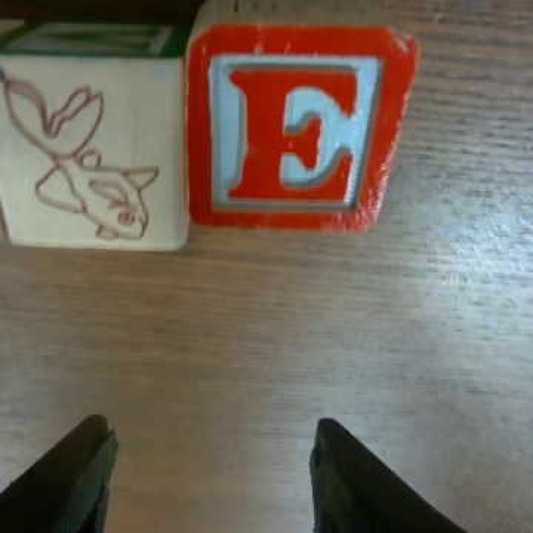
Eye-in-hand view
To stop the red-marked block near x=296, y=88 from being pushed sideways into the tan block near x=76, y=83, which side of the red-marked block near x=296, y=88 should a stopper go on, left or right, as the camera sees it?
left
If columns are counted from the image's right edge, is the red-marked block near x=296, y=88's column number minus the tan block near x=76, y=83's negative or positive?
negative
